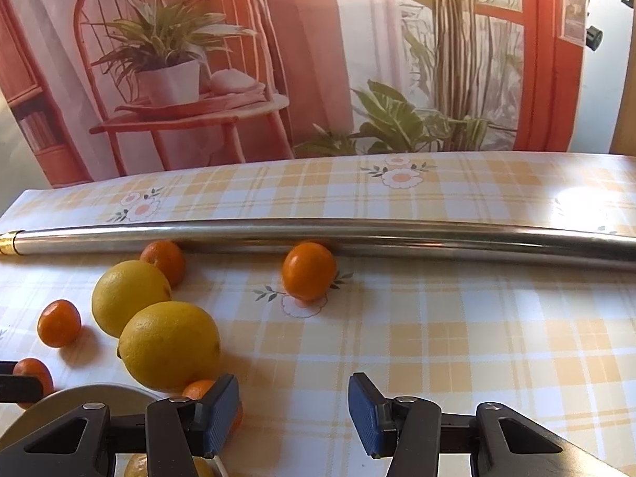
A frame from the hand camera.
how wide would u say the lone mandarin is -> About 3.6cm
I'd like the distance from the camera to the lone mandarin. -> About 25.2cm
